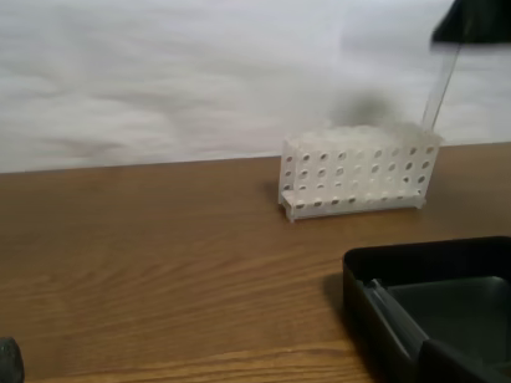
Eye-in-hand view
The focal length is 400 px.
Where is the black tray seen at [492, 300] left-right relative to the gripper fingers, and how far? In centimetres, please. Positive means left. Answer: -23.6
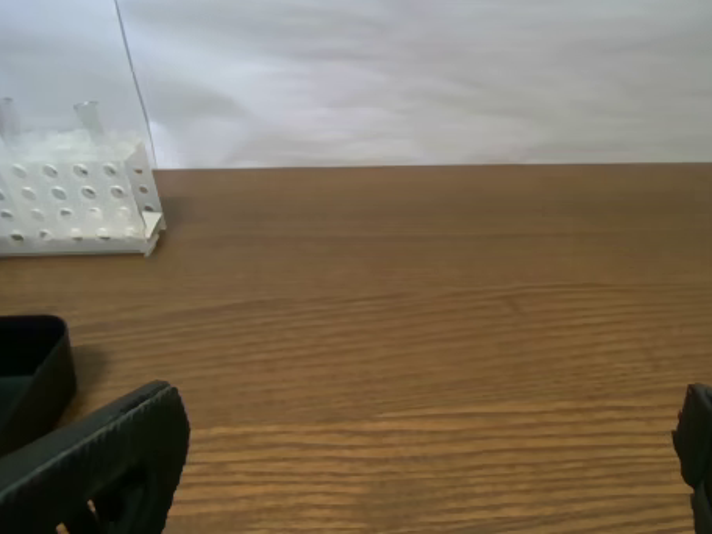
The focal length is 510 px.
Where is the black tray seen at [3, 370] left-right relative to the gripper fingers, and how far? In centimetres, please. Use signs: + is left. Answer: +26.9
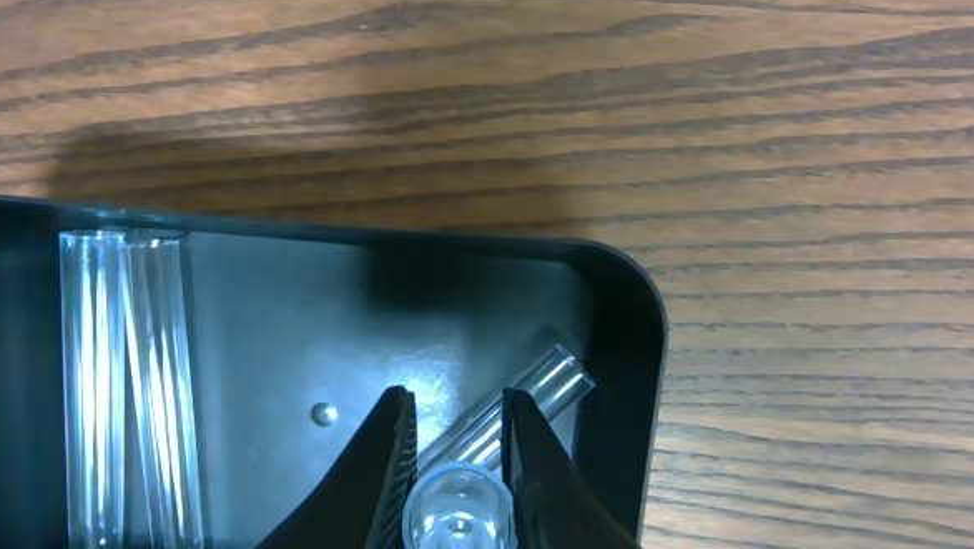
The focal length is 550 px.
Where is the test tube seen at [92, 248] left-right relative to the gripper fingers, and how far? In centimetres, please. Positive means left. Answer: +11.3
